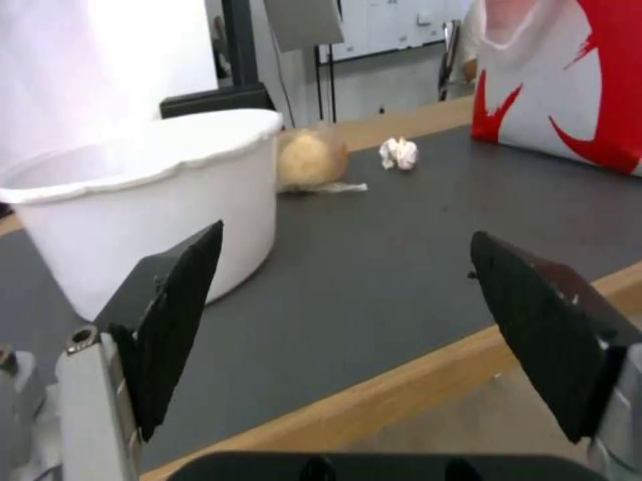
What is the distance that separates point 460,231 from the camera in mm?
294

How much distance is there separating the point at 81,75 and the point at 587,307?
869mm

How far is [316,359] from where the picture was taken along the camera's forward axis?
0.611 ft

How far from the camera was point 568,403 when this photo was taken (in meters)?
0.078

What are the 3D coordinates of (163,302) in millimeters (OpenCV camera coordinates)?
(-41, 12, 85)

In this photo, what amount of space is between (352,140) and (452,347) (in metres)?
0.479

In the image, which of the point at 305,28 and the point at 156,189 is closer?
the point at 156,189

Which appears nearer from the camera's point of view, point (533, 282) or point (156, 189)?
point (533, 282)

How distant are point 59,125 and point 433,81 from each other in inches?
124.22

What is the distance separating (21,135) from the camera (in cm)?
67.6

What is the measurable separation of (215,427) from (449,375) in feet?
0.404

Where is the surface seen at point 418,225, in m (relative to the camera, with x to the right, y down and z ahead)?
(0.093, -0.012, 0.309)

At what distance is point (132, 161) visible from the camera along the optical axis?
13.68 inches

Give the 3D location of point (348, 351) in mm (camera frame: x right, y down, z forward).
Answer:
(17, 48, 188)

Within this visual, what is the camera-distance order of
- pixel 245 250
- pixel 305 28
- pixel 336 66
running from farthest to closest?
pixel 336 66, pixel 305 28, pixel 245 250

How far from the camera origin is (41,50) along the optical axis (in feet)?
2.121

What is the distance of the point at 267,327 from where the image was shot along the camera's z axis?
0.212 m

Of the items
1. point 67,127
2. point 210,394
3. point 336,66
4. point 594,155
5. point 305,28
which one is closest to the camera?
point 210,394

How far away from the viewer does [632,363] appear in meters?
0.066

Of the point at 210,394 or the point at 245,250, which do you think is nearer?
the point at 210,394

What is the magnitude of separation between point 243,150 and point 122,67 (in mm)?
650

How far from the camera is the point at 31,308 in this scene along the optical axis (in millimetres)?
258

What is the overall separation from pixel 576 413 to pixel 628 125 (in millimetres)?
384
